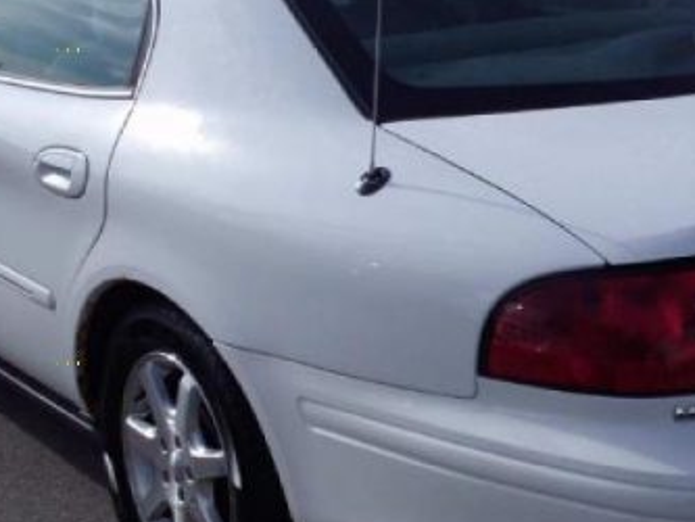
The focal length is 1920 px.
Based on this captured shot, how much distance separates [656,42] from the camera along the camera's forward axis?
13.6 feet

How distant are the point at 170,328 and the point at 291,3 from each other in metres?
0.73

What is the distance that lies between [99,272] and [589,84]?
115cm

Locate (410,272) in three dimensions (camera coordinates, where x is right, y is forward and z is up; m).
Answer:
(0.11, 3.46, -0.02)

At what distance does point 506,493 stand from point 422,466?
0.60 feet

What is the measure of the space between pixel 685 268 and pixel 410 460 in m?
0.61

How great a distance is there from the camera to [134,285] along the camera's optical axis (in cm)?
418

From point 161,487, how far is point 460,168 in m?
1.14

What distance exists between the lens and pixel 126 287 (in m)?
4.22

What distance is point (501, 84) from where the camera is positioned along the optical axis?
154 inches

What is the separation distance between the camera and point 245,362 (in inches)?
148

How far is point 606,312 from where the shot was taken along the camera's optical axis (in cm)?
326

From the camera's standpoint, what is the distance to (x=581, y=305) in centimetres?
328

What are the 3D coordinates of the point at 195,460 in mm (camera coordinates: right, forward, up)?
(-318, 4054, -417)

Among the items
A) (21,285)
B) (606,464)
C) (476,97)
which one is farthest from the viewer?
(21,285)

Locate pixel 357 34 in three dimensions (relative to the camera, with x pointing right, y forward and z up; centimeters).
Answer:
(2, 401, 47)

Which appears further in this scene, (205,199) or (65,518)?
(65,518)

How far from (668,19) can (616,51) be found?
24 centimetres

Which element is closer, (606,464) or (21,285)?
(606,464)

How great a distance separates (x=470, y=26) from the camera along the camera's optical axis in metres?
4.17

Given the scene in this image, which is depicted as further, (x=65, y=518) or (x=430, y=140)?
(x=65, y=518)

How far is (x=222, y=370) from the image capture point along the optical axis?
152 inches

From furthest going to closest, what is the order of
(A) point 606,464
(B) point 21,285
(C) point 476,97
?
1. (B) point 21,285
2. (C) point 476,97
3. (A) point 606,464
